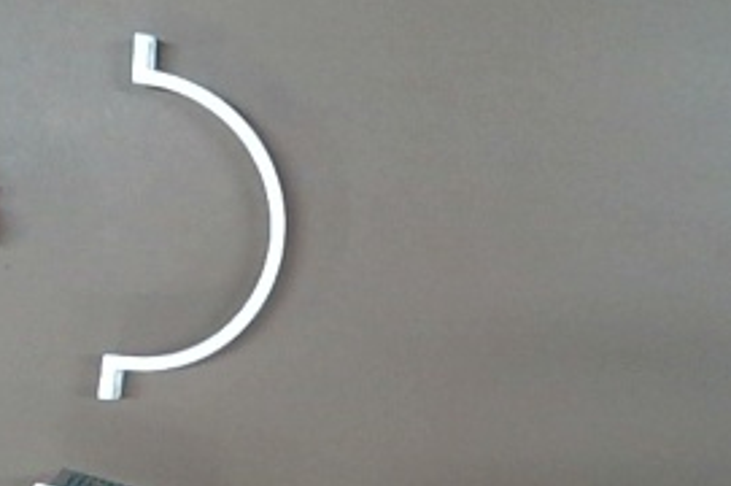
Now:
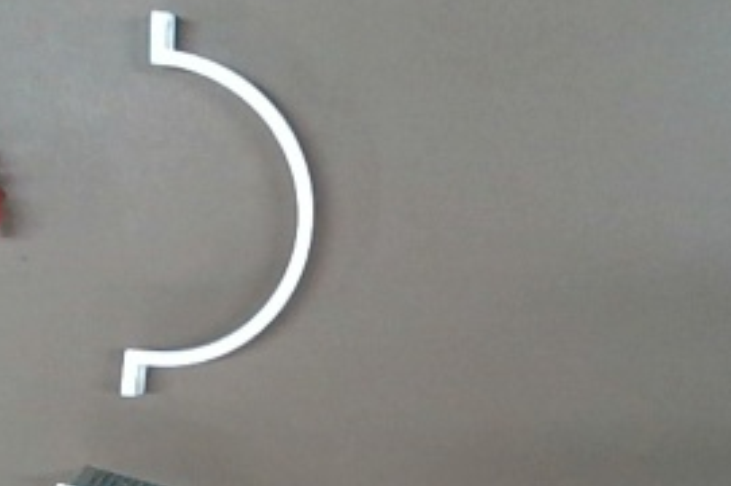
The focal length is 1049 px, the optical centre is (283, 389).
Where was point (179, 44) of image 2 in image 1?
[160, 65]
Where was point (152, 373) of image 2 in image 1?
[129, 378]
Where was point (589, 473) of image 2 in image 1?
[544, 478]
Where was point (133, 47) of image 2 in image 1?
[116, 67]
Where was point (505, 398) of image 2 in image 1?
[465, 405]
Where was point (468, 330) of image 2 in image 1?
[430, 340]
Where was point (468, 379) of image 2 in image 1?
[429, 387]
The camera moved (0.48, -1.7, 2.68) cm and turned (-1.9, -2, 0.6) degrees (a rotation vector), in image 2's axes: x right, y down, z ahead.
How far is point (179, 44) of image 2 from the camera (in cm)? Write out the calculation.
Same point in image 1: (160, 65)
Lens distortion: small
Corrected for the turn = (160, 65) rotated by (1.9, 2, -0.6) degrees = (192, 29)
Shift in y = 29 − 44 = -15 px
Pixels from centre = 29 − 389 = -360 px
Depth = (focal length × move down − pixels from centre × move ahead) / shift = (1049 × (-1.7) − (-360) × 2.68) / (-15) = (-1783.3 − (-964.8)) / (-15) = -818.5 / (-15) = 54.6 cm
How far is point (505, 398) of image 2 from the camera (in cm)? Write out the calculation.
Same point in image 1: (465, 405)
Lens distortion: small
Corrected for the turn = (465, 405) rotated by (1.9, 2, -0.6) degrees = (503, 368)
Shift in y = 368 − 398 = -30 px
Pixels from centre = 368 − 389 = -21 px
Depth = (focal length × move down − pixels from centre × move ahead) / shift = (1049 × (-1.7) − (-21) × 2.68) / (-30) = (-1783.3 − (-56.28)) / (-30) = -1727.02 / (-30) = 57.6 cm
